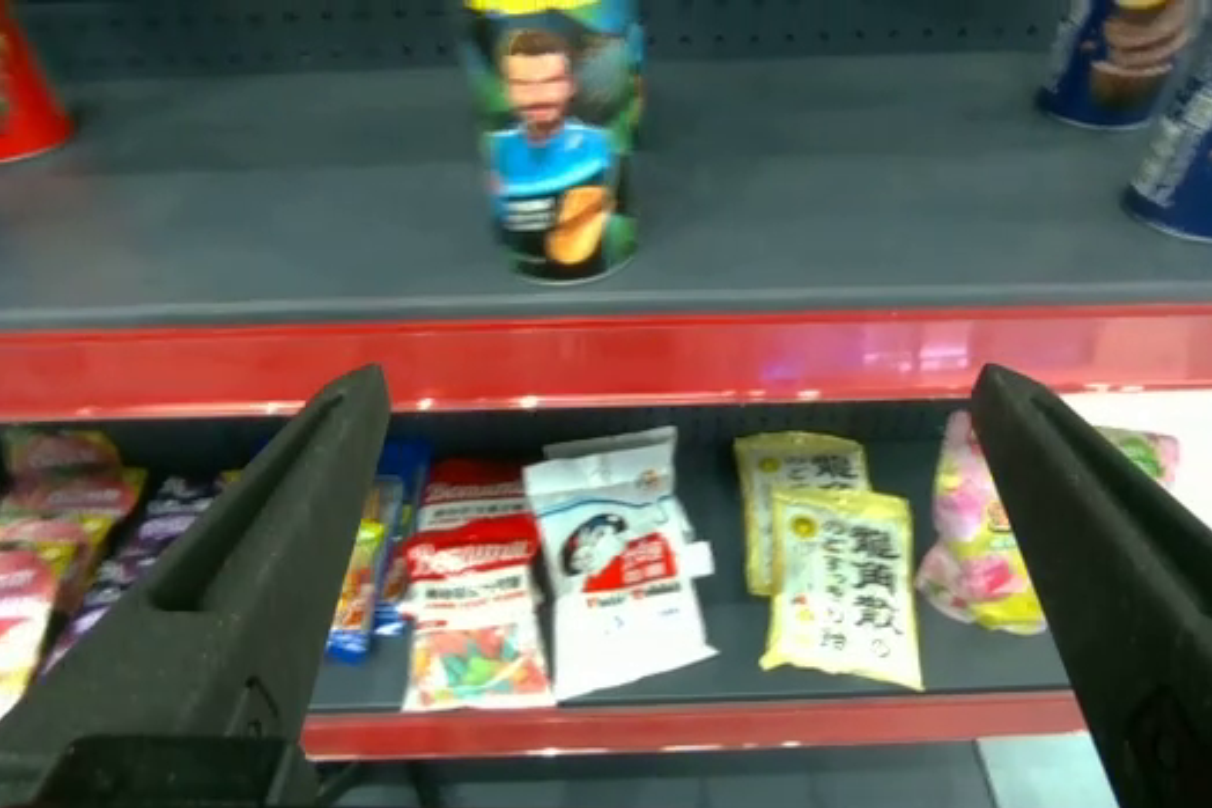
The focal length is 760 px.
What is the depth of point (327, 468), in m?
0.10
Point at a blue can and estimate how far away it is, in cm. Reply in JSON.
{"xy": [1120, 42], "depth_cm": 42.6}
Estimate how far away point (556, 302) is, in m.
0.34
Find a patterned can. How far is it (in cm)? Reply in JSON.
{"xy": [551, 49], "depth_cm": 27.3}
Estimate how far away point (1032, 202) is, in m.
0.40
